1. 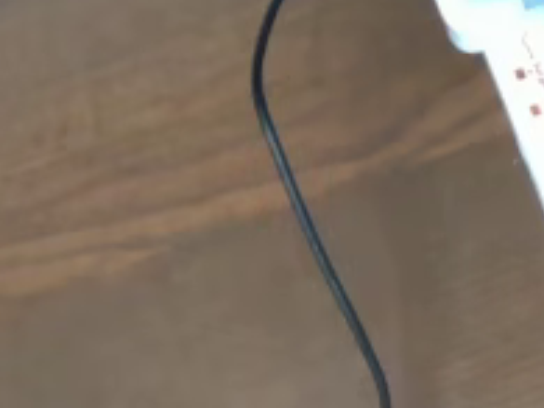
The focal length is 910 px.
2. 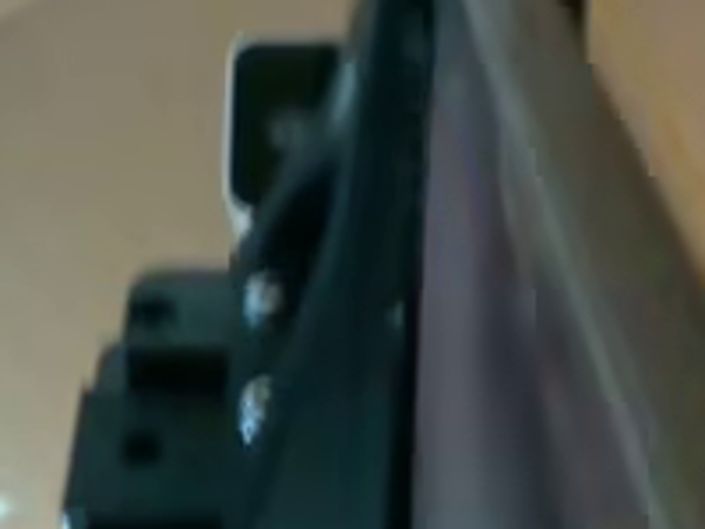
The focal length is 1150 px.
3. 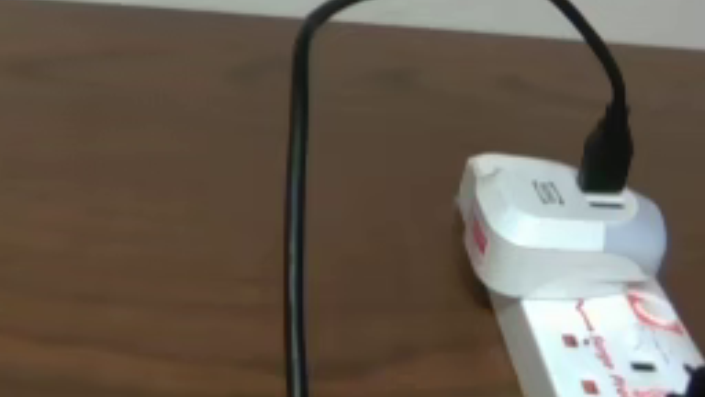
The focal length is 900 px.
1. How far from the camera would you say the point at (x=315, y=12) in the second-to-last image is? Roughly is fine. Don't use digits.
seventy-six centimetres
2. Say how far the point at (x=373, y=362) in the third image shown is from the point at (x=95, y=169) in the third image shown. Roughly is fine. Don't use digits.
seventeen centimetres
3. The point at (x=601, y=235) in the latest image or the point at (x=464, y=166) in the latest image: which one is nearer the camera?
the point at (x=601, y=235) in the latest image
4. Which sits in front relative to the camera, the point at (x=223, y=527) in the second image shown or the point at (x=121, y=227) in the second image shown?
the point at (x=223, y=527) in the second image shown
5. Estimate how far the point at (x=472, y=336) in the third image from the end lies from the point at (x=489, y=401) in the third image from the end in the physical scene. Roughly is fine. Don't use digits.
three centimetres
